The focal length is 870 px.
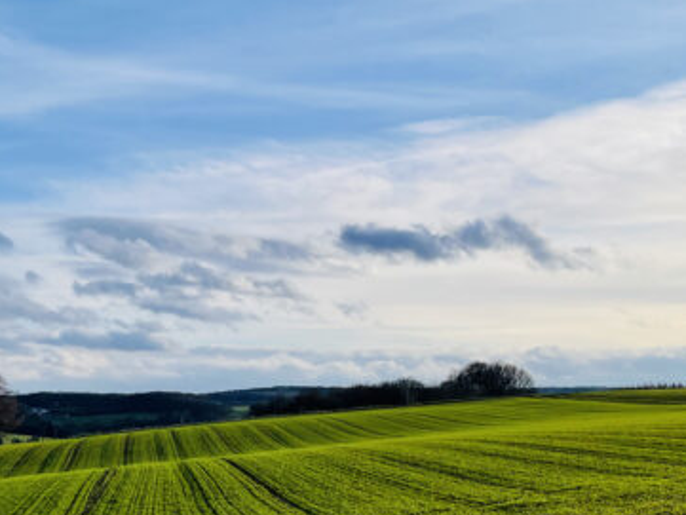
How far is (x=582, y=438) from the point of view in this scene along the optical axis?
219 ft

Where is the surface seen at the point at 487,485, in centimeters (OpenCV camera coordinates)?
(767, 1207, 4717)

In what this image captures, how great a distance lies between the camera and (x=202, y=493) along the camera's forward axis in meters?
58.7

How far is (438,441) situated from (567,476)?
31308 mm

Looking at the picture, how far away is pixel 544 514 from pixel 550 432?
41.4m

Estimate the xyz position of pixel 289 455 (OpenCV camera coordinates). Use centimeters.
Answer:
(-472, 1759, 7924)

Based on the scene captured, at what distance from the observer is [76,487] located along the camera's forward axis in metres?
65.5

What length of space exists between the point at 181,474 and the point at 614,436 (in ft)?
112

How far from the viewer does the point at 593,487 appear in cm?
4190

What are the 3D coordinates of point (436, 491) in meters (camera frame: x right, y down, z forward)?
(4.95, 12.38, 47.24)

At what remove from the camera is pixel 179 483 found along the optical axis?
65.4 metres

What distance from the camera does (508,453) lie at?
6194cm

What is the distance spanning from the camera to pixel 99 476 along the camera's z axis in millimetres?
73145

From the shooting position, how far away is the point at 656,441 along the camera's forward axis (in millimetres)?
59897
